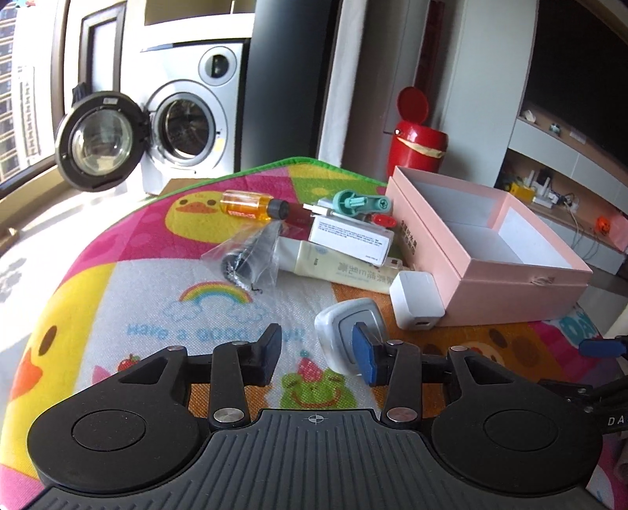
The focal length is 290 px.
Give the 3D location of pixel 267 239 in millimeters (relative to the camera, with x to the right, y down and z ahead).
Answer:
(-38, -15, 229)

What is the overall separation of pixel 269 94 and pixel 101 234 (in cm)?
101.6

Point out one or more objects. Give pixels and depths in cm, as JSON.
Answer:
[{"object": "grey adapter", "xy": [345, 330], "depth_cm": 14.6}]

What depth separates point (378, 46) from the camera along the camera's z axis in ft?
3.498

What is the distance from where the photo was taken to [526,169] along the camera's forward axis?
1.634 m

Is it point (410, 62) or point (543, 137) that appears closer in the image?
point (410, 62)

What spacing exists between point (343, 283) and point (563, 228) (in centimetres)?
214.0

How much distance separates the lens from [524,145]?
1.321 m

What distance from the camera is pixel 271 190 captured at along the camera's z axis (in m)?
0.383

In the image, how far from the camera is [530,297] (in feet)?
0.694

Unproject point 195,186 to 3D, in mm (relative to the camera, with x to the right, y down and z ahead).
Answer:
(-160, -96, 359)

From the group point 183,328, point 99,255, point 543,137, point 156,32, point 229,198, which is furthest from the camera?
point 543,137

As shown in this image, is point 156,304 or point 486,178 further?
point 486,178

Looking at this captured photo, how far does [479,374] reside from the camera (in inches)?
3.09

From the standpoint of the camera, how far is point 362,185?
434mm

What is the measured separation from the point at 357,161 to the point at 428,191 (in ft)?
3.661

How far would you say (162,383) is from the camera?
0.066 m

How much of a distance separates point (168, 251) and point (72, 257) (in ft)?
3.822
